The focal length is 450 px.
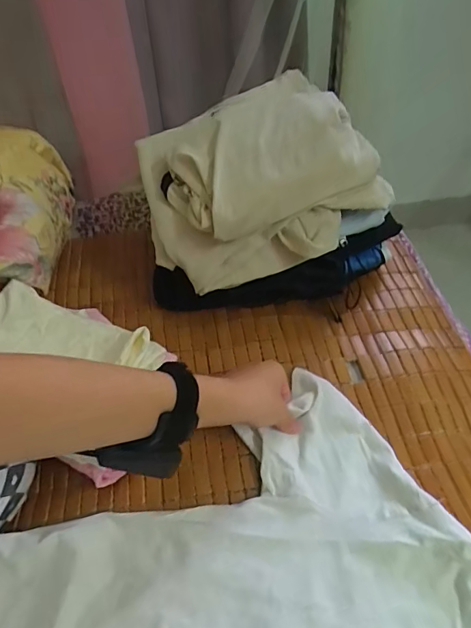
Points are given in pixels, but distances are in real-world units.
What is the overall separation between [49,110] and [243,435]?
1.843 feet

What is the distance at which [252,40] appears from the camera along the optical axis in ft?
2.488

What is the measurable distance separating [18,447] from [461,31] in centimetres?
108.3

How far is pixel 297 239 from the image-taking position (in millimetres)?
505

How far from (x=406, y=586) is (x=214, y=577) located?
16.7cm

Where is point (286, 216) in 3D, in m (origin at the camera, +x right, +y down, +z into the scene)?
(0.056, -0.108, 0.498)

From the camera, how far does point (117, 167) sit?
918mm

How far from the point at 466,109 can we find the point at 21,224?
1079 mm

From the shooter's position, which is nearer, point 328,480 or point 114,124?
point 328,480

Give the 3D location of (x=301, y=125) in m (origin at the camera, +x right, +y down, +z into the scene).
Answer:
(0.075, -0.213, 0.510)

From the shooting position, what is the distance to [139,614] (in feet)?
1.254

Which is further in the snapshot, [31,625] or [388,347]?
[388,347]

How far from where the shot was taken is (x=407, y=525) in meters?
0.410

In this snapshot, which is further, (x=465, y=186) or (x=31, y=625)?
(x=465, y=186)

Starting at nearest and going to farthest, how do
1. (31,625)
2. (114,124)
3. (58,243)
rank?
(31,625) < (58,243) < (114,124)

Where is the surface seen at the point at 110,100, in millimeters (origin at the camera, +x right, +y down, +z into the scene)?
(-202, -346, 728)

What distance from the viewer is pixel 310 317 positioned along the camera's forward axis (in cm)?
58.5

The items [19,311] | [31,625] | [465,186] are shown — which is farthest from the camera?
[465,186]

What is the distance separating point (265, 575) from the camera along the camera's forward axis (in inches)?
15.46

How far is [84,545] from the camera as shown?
405mm

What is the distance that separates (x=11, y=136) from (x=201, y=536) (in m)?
0.516

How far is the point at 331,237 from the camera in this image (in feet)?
1.645

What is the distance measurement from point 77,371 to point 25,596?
241 mm
